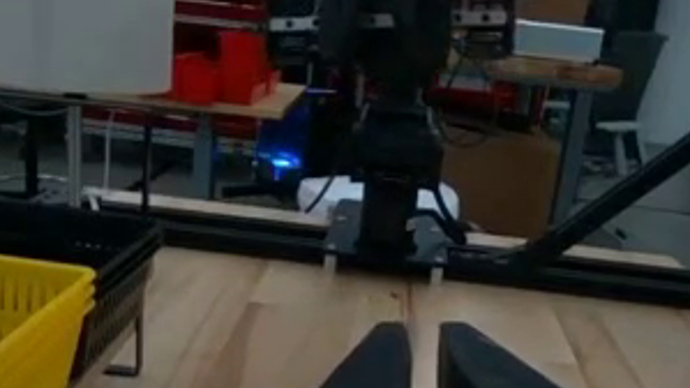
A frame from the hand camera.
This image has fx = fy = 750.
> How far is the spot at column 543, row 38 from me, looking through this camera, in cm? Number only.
240.2
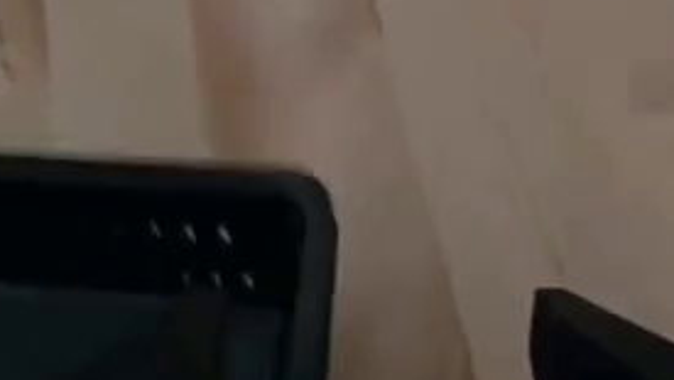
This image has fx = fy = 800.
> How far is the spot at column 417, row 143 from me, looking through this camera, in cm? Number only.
21.5
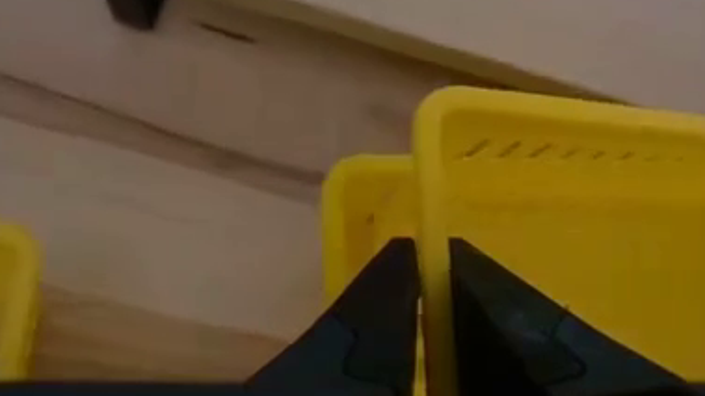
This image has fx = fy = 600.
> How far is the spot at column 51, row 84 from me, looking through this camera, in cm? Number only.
18.4
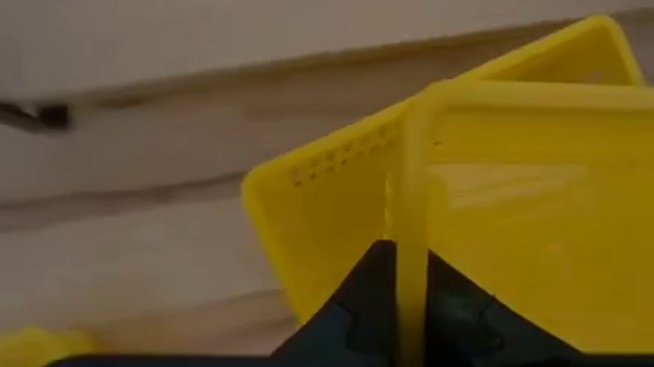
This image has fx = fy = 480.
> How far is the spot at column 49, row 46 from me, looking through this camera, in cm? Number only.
17.1
